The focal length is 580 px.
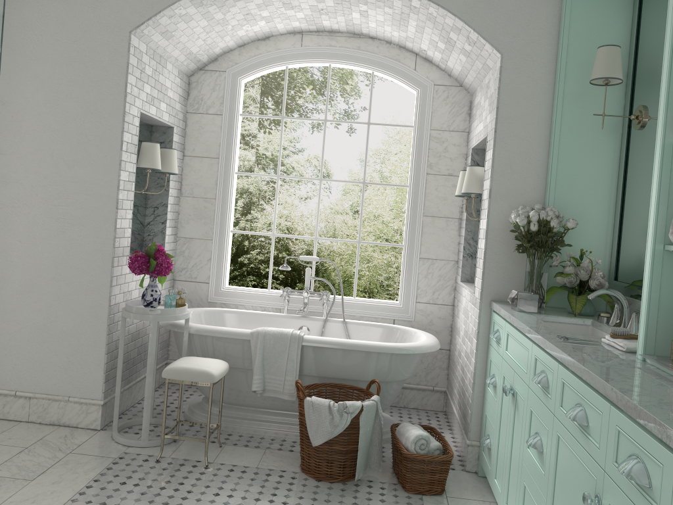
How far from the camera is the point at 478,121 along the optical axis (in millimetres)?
4529

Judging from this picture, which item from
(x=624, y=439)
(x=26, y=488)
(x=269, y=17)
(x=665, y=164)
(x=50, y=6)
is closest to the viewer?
(x=624, y=439)

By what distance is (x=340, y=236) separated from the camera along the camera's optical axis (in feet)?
33.5

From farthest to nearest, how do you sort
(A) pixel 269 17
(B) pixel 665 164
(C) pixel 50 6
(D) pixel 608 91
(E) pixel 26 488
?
(A) pixel 269 17
(C) pixel 50 6
(D) pixel 608 91
(E) pixel 26 488
(B) pixel 665 164

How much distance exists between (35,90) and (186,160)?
1.43 m

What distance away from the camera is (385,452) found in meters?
4.05

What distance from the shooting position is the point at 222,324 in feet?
15.9

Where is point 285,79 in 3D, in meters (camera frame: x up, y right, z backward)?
(1.32, -0.45, -5.15)

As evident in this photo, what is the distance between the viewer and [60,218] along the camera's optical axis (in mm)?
4031

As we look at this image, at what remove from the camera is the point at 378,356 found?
13.3 ft

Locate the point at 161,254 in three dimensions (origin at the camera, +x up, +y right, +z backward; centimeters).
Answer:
(-18, -120, -400)

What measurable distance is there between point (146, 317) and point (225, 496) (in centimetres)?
122

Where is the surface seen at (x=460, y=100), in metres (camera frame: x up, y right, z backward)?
(1.10, 1.07, -5.01)

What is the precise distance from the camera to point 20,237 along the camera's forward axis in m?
4.06

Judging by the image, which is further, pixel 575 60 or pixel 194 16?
pixel 194 16

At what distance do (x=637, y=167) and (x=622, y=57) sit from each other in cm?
76

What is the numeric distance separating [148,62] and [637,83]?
10.9ft

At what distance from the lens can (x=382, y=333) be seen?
4.77 metres

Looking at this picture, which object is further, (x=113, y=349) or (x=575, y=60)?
(x=113, y=349)

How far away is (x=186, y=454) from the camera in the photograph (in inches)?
148

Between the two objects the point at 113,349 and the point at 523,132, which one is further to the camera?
the point at 113,349

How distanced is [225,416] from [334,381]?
2.83 ft

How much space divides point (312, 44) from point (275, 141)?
526 centimetres
